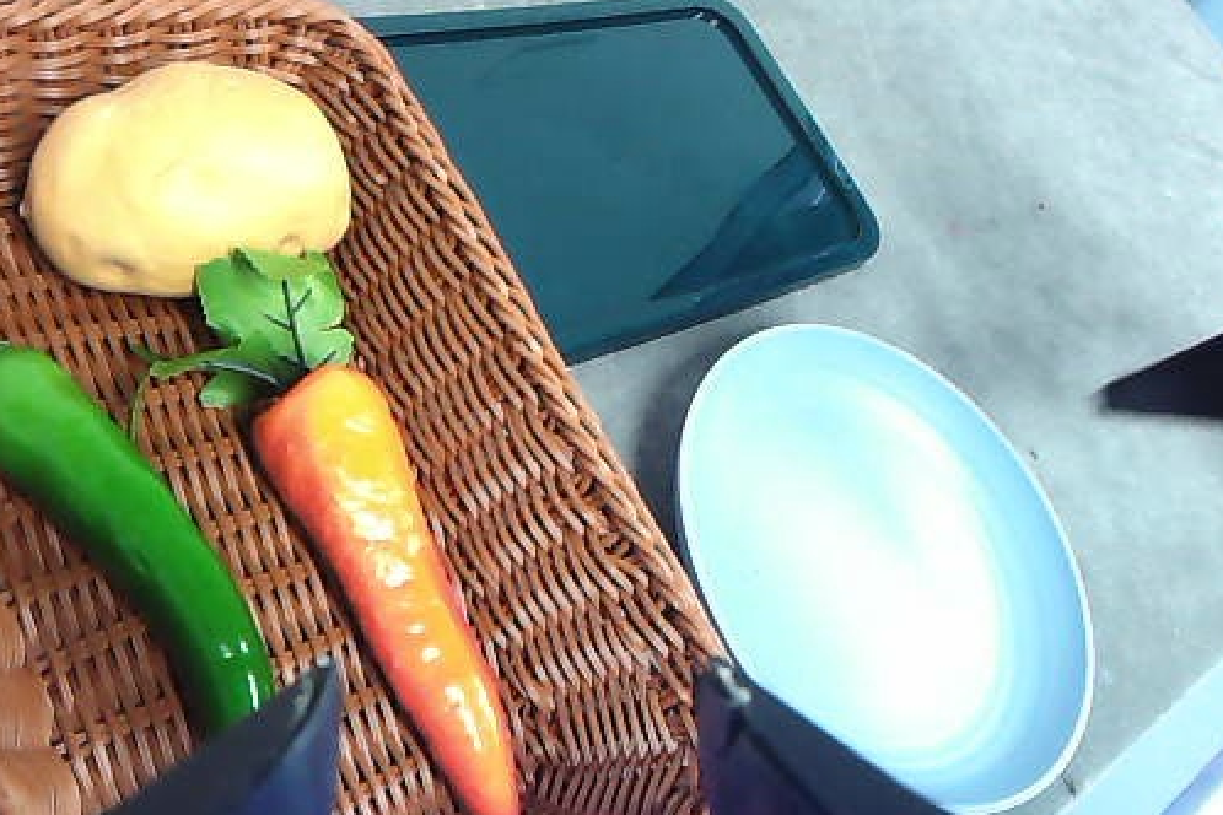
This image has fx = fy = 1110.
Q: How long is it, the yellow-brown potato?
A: 9.0cm
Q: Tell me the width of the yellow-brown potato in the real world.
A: 5.5cm
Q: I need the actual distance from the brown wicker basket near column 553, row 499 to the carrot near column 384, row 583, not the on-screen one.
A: 6.0cm
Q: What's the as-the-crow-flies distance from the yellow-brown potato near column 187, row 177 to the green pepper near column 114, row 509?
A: 9.2cm
